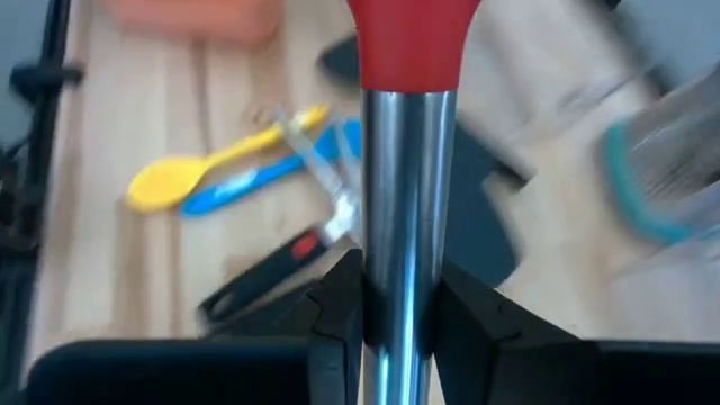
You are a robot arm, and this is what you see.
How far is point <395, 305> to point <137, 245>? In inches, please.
about 12.3 in
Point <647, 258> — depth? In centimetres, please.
about 39.2 cm
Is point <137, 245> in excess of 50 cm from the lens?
no
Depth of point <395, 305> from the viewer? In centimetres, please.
about 8.0 cm
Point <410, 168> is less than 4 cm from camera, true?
no
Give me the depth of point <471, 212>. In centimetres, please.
about 31.9 cm
